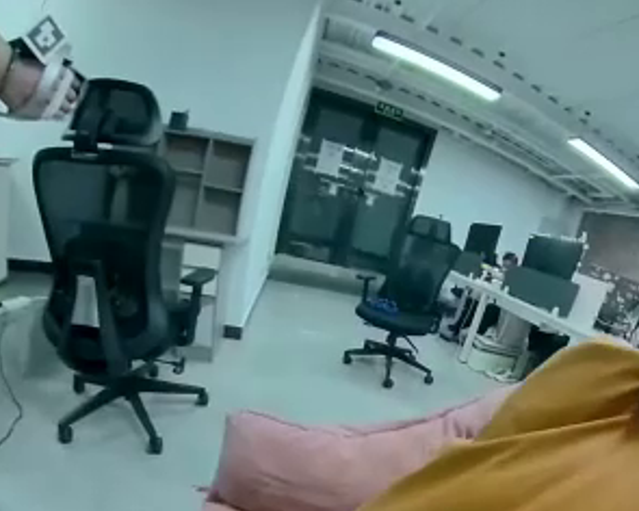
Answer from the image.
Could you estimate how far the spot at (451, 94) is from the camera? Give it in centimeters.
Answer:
373.4 centimeters
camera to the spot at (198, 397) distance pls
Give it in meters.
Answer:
1.519 meters
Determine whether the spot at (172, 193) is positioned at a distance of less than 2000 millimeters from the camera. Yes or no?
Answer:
Yes
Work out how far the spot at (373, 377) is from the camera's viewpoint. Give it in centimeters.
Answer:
204.5 centimeters
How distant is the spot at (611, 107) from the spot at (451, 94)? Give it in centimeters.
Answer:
177.8 centimeters
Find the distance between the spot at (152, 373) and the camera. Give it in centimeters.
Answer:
164.4 centimeters
